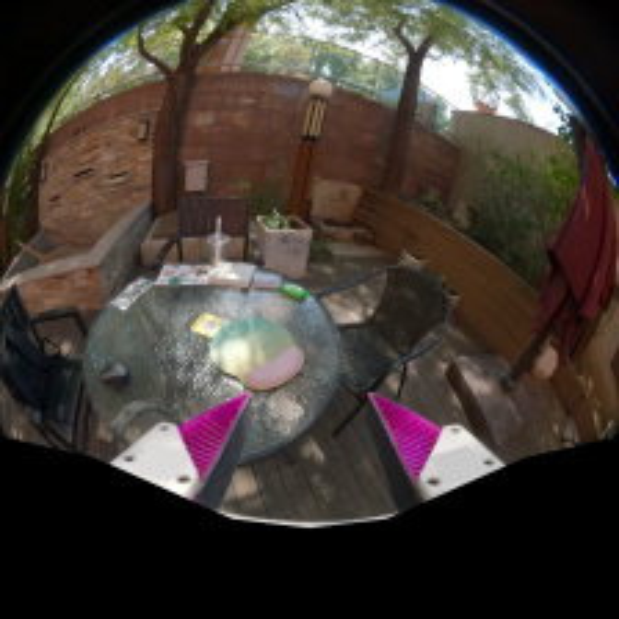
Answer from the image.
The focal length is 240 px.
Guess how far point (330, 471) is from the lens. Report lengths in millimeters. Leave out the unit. 1003
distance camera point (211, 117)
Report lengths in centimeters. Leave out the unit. 234.1
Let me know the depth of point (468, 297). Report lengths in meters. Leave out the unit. 2.222
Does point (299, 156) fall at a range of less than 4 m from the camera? Yes
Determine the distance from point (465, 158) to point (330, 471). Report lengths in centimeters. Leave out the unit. 585.2
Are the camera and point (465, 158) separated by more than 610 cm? No
